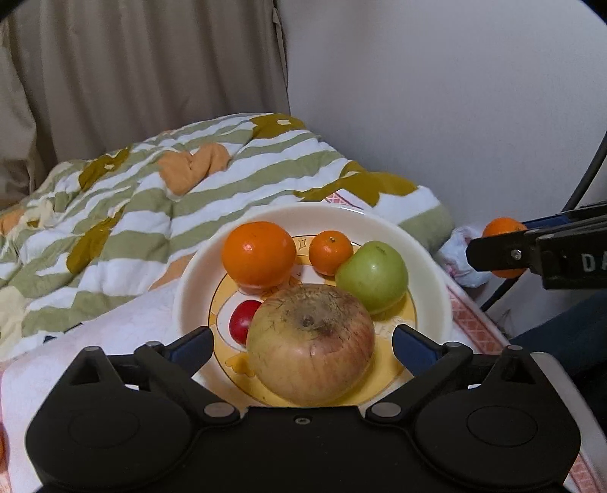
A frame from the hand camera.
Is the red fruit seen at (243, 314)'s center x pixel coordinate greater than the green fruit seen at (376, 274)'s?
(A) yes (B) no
B

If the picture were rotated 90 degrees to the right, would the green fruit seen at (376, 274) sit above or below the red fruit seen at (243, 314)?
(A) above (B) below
B

